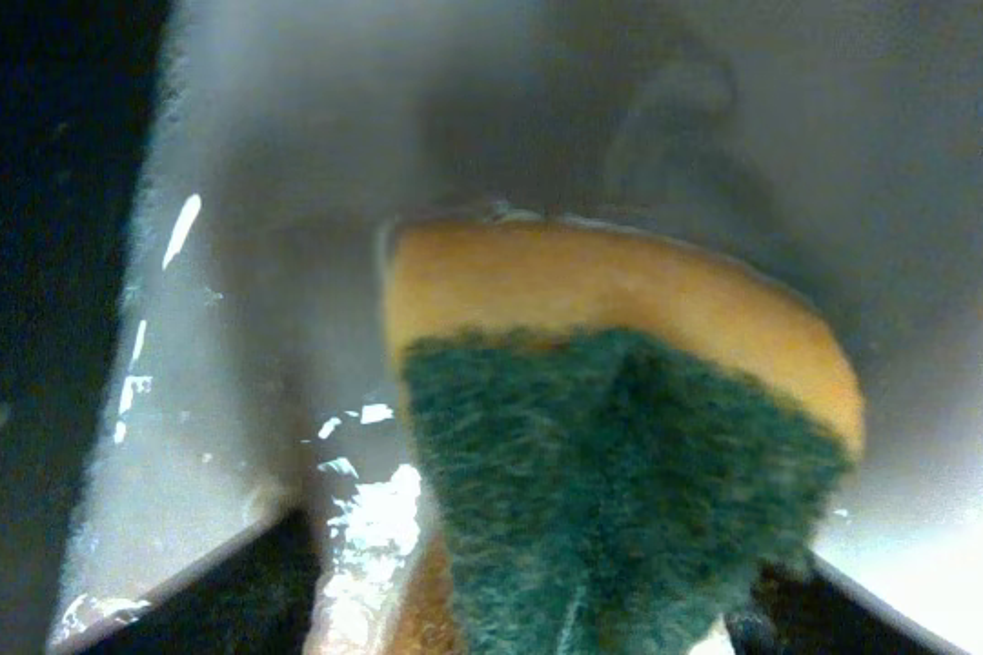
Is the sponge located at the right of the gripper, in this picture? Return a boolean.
True
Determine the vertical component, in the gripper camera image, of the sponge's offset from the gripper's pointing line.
Up 40mm
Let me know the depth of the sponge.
65mm
